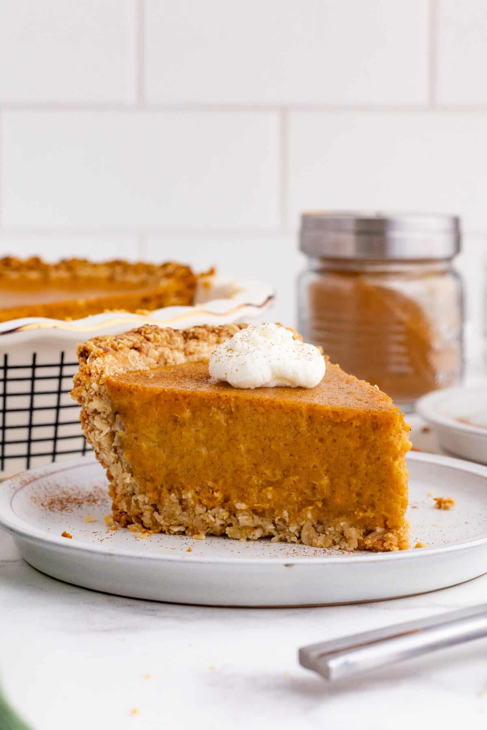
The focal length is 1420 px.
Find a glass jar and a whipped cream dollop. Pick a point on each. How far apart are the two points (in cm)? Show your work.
Glass jar: at (384, 299), depth ~ 64.6 cm
Whipped cream dollop: at (267, 359), depth ~ 47.0 cm
Offset in the image plane ~ 6.3 cm
Depth offset = 64.6 - 47.0 = 17.6 cm
Distance = sqrt(offset in the image plane**2 + depth offset**2) = sqrt(6.3**2 + 17.6**2) = 18.7 cm
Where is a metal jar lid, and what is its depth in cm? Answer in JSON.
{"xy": [380, 236], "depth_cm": 64.2}
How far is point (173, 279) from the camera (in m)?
0.619
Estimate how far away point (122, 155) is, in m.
0.854
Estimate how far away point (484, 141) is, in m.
0.867
